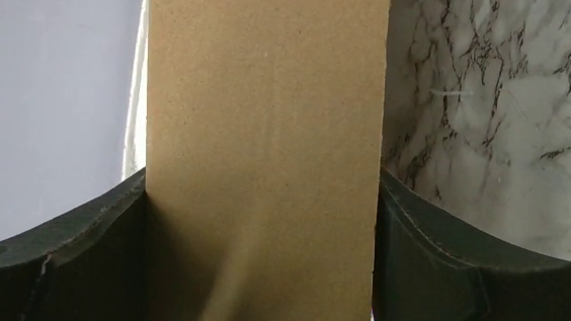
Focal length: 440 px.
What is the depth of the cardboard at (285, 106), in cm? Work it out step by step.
True span ≈ 5.6 cm
Edge pixels: (147, 103), (381, 109)
Span in pixels = √((381 − 147)² + (109 − 103)²) = 234 px
Distance from the camera = focal length × true span / span in pixels = 440 × 5.6 / 234 = 10.5 cm
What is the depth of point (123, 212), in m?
0.10
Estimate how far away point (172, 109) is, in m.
0.10
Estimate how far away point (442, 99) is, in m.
0.24
